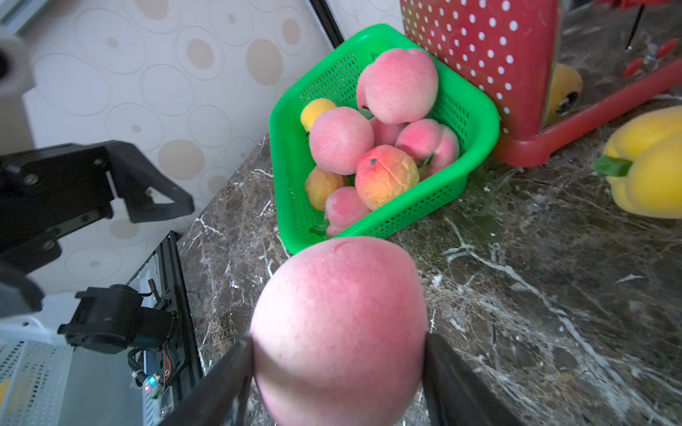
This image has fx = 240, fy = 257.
As a diptych made by cutting this image in two, which panel shows the part of the green basket at x=465, y=110, right or left? -> Right.
Dragging the green basket at x=465, y=110 to the right in the image: toward the centre or away from the centre? -> Away from the centre.
